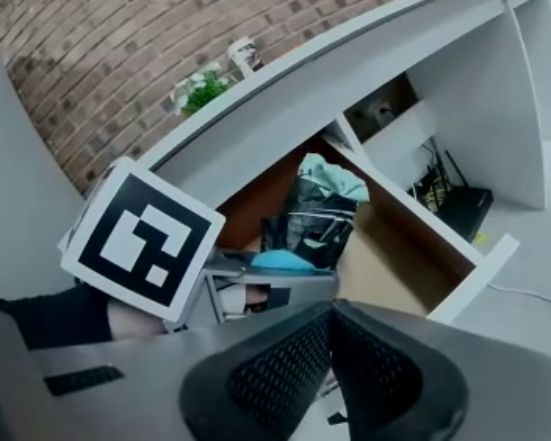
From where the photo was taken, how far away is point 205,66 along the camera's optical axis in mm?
684

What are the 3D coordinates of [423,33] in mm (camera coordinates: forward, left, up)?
(242, -212, 284)

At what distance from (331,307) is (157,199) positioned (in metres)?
0.101

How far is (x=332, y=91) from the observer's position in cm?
25.8

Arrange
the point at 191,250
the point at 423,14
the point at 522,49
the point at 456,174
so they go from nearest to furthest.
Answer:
the point at 191,250 < the point at 423,14 < the point at 522,49 < the point at 456,174

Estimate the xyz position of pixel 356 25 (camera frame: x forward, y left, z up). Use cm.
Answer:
(17.8, -7.2, 19.4)

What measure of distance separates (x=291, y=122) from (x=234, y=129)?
0.221 feet

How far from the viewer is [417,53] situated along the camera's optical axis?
0.836 feet

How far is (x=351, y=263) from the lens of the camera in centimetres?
32.6

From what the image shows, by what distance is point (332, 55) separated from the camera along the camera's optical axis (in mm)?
242

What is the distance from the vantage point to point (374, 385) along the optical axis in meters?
0.078

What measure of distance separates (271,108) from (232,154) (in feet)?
0.223

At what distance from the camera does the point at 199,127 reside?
197mm

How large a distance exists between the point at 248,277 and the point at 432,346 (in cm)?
12.0

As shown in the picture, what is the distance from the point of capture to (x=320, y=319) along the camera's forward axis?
10.3 cm

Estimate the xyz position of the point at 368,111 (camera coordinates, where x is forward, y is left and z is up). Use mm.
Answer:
(824, -360, 434)

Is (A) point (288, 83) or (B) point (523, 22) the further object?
(B) point (523, 22)

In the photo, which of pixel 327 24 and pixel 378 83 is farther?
pixel 327 24

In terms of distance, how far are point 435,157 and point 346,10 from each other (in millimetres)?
710

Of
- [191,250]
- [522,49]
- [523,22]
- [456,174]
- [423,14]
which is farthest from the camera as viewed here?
[456,174]

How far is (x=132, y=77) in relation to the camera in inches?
25.99

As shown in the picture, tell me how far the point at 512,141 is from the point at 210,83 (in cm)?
91.3

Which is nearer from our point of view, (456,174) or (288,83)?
(288,83)
